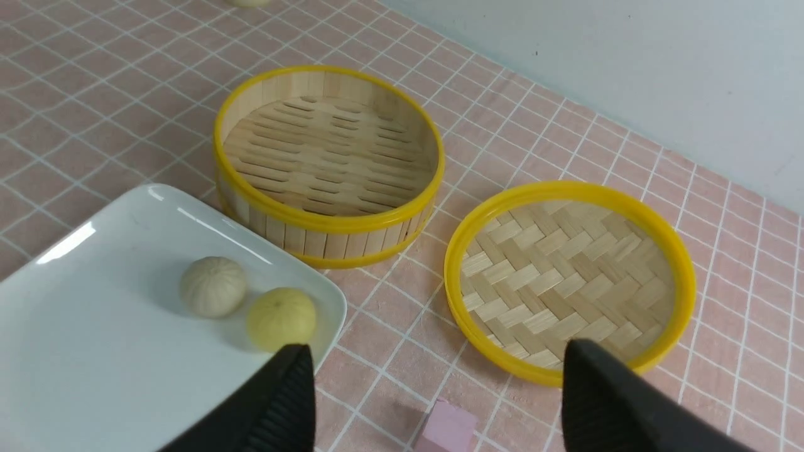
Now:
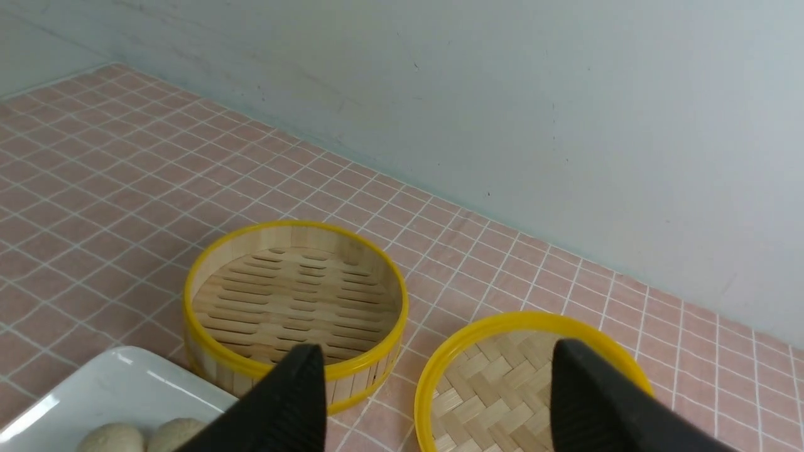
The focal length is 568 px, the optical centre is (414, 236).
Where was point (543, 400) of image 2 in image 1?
[574, 267]
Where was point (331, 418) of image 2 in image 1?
[361, 269]
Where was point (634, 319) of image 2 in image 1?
[677, 196]
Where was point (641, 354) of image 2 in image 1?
[679, 231]
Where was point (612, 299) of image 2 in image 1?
[656, 174]
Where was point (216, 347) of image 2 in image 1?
[249, 190]
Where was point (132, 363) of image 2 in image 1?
[163, 199]
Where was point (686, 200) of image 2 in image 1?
[755, 71]
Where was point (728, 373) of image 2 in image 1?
[767, 257]
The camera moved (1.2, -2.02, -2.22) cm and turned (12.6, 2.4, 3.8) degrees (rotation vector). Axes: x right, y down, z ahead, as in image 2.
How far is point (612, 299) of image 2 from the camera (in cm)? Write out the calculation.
In image 1: (656, 174)
Lens distortion: small
Without the rotation = (656, 174) rotated by (-12.6, -2.4, -3.8) degrees = (627, 284)
Shift in x = 627 - 612 = 15 px
Pixels from centre = 627 - 414 = 213 px
Depth = (focal length * move right - pixels from centre * move ahead) / shift = (568 * 1.2 - 213 * (-2.22)) / 15 = (681.6 - (-472.86)) / 15 = 1154.46 / 15 = 77.0 cm
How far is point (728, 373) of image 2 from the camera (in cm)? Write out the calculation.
In image 1: (767, 257)
Lens distortion: small
Without the rotation = (767, 257) rotated by (-12.6, -2.4, -3.8) degrees = (749, 360)
Shift in x = 749 - 728 = 21 px
Pixels from centre = 749 - 414 = 335 px
Depth = (focal length * move right - pixels from centre * move ahead) / shift = (568 * 1.2 - 335 * (-2.22)) / 21 = (681.6 - (-743.7)) / 21 = 1425.3 / 21 = 67.9 cm
